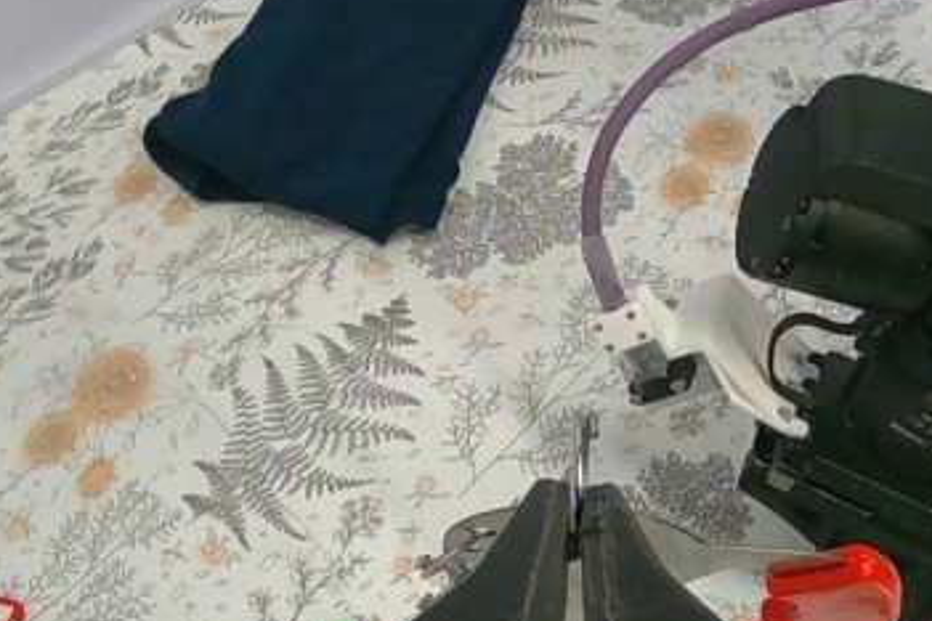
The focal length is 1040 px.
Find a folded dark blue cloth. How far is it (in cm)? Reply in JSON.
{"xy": [349, 72], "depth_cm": 61.5}
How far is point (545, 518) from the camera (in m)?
0.127
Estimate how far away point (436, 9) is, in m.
0.643
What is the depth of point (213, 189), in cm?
60.6
